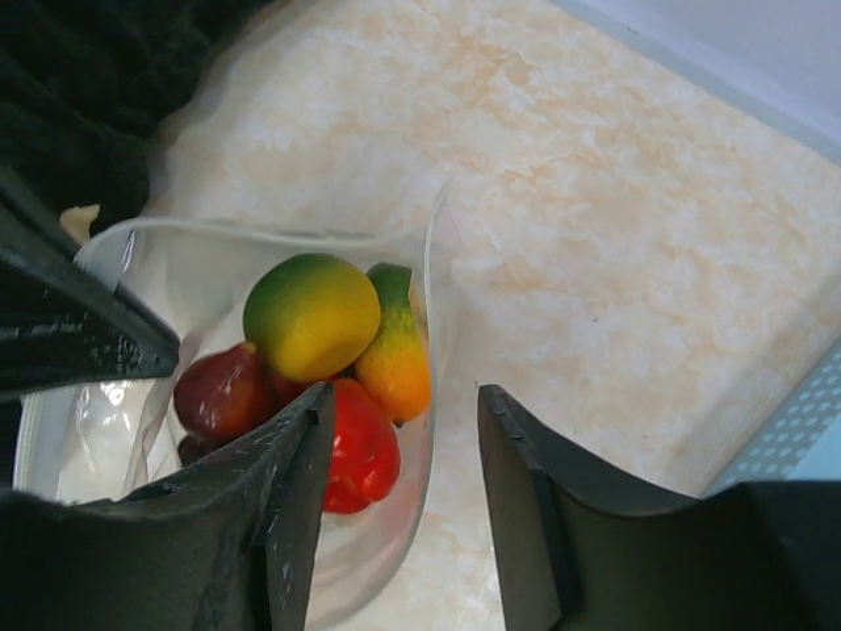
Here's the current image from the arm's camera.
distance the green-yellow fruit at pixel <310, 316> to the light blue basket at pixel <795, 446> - 0.323 metres
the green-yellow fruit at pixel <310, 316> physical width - 0.069 metres
